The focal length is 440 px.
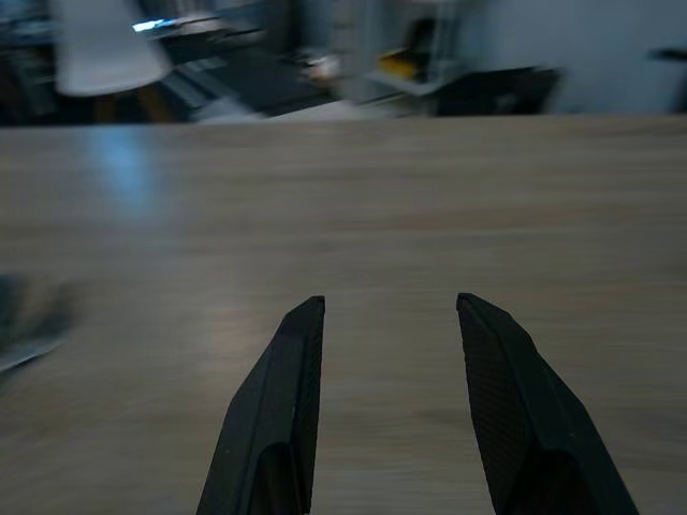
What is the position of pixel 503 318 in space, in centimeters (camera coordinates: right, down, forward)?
(3.3, 1.4, 9.1)

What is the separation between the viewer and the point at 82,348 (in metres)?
0.262

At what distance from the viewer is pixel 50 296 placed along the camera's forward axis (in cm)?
29.8

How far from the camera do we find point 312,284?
29.8 cm

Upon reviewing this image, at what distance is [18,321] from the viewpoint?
0.915 feet

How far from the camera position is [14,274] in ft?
1.050

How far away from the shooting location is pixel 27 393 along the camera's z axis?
0.239 metres

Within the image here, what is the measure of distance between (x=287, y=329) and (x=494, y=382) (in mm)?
40

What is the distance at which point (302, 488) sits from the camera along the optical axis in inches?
2.68

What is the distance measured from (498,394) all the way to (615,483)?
0.070ft

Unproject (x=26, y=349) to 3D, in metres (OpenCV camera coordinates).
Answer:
(-0.191, 0.058, 0.260)

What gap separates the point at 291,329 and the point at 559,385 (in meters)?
0.049

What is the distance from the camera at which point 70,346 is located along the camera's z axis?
263 mm

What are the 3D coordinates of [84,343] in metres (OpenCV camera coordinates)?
(-0.159, 0.056, 0.265)

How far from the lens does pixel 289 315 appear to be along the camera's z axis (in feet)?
0.298
